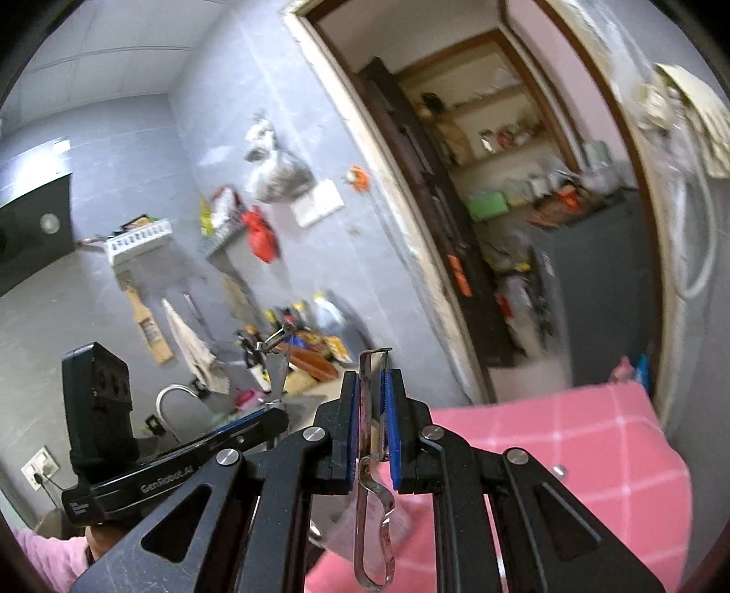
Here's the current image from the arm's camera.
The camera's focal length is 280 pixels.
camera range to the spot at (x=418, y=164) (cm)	133
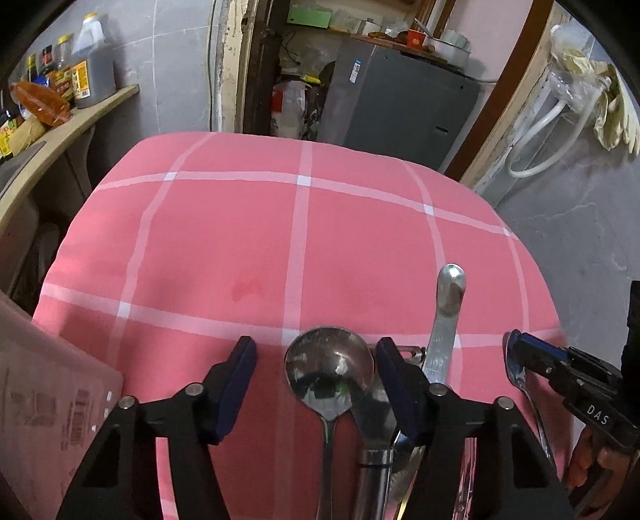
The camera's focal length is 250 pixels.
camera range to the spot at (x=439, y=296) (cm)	15
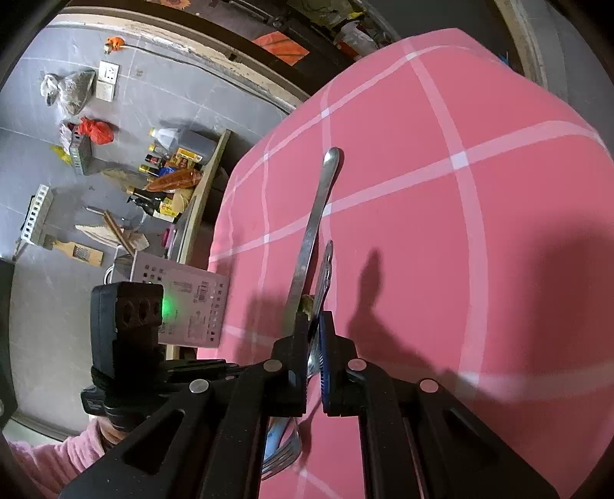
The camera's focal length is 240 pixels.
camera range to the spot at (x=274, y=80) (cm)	52
